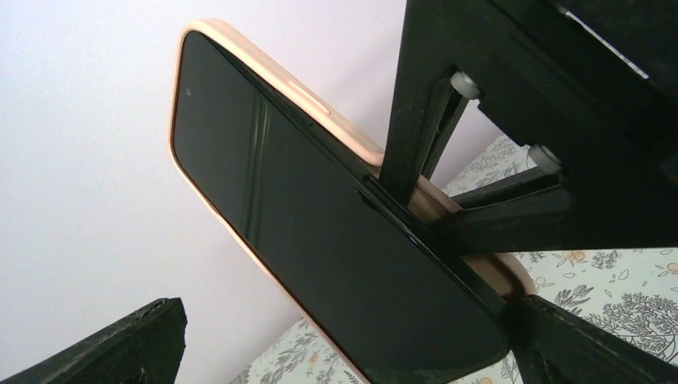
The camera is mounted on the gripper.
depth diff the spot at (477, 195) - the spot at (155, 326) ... 3 cm.
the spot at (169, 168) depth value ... 35 cm.
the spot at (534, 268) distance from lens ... 33 cm.
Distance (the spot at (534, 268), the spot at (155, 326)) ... 34 cm.
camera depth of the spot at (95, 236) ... 35 cm.
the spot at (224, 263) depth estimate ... 41 cm.
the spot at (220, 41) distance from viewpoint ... 11 cm.
